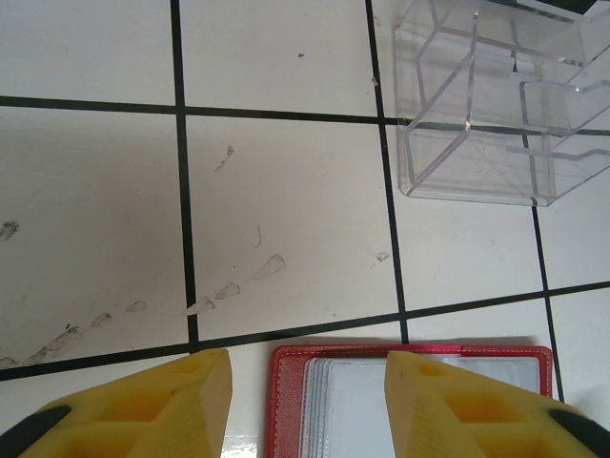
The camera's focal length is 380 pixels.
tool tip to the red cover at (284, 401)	7.9 cm
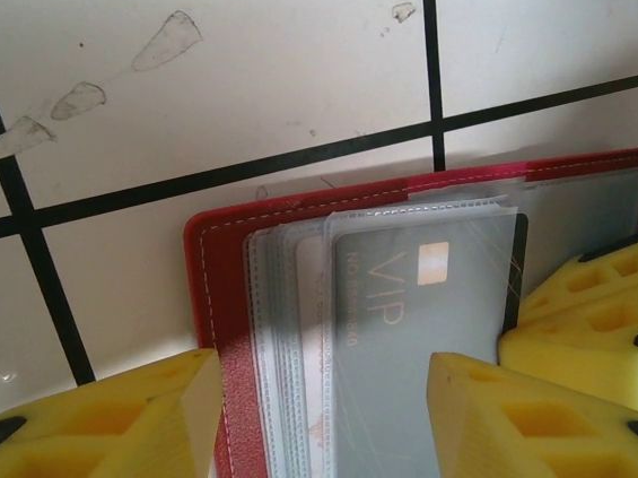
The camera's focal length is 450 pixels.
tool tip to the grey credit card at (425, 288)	3.7 cm
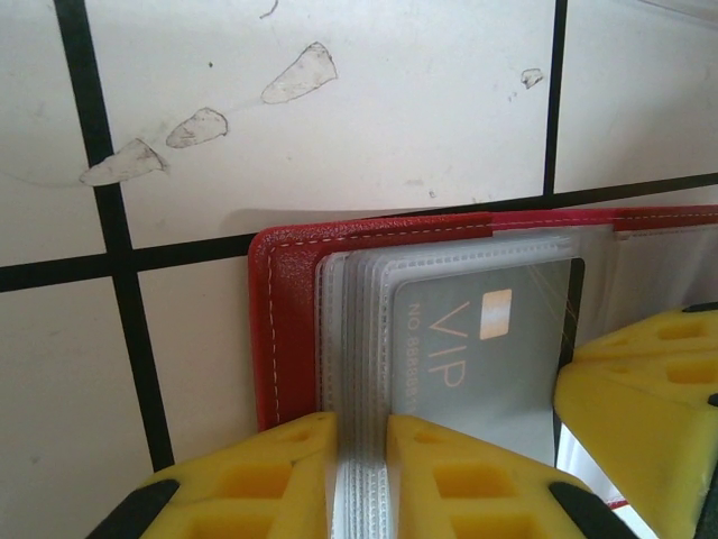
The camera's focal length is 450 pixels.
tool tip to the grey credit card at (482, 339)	3.5 cm
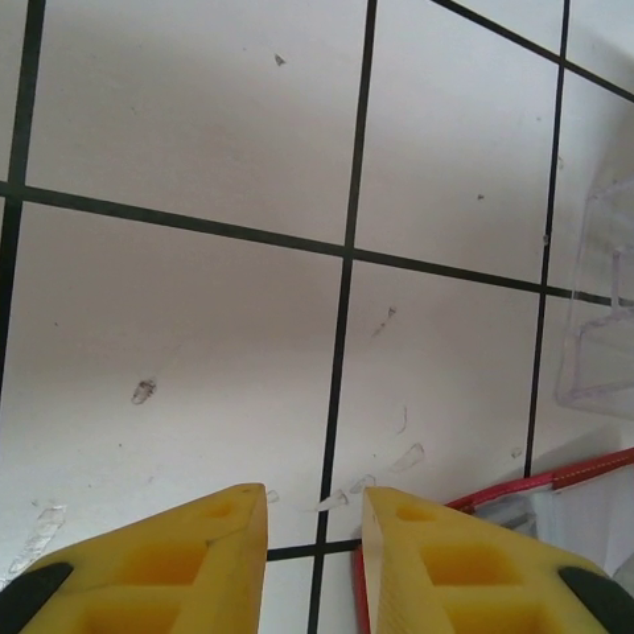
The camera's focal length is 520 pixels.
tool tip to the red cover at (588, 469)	19.6 cm
